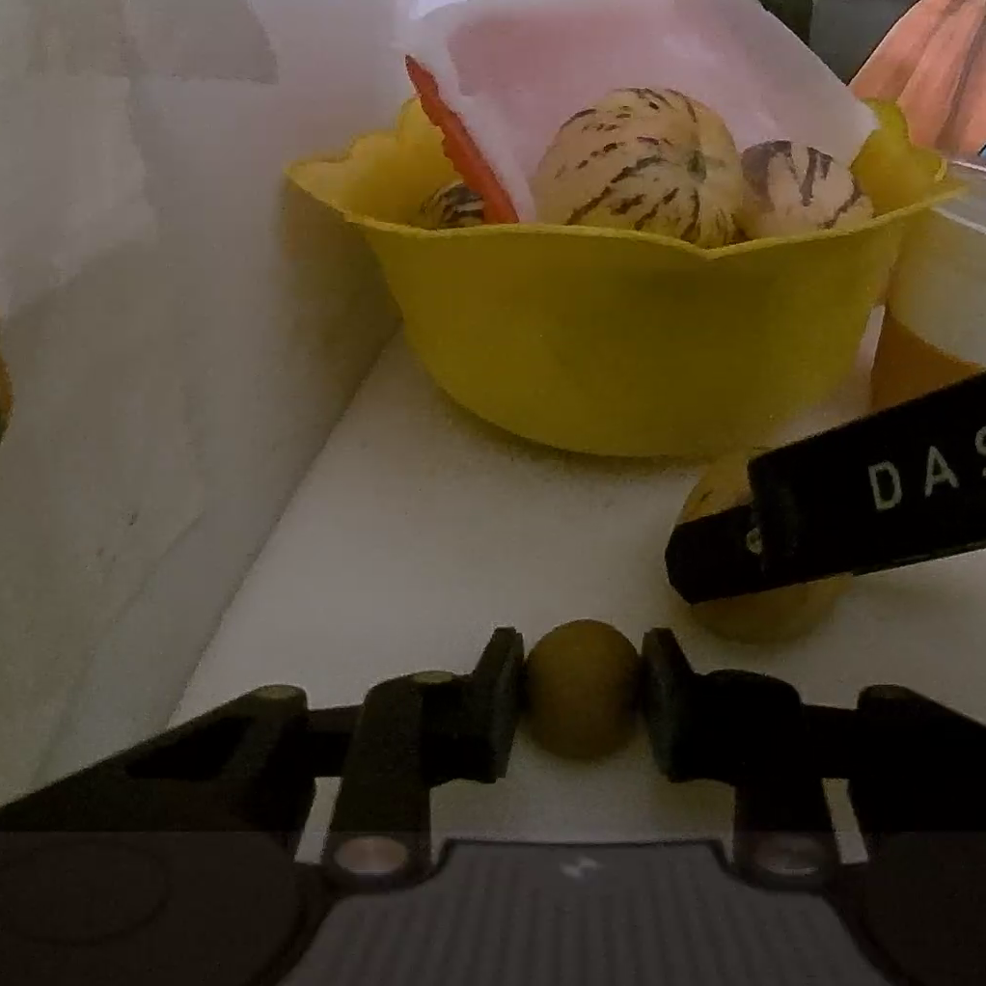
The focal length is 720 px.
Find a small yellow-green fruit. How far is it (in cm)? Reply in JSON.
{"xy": [583, 670], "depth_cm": 14.3}
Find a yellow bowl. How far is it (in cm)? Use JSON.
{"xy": [583, 338], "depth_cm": 17.6}
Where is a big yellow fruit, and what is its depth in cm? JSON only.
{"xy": [647, 159], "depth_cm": 14.7}
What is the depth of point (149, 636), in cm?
14.3
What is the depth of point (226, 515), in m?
0.180
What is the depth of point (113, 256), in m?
0.120
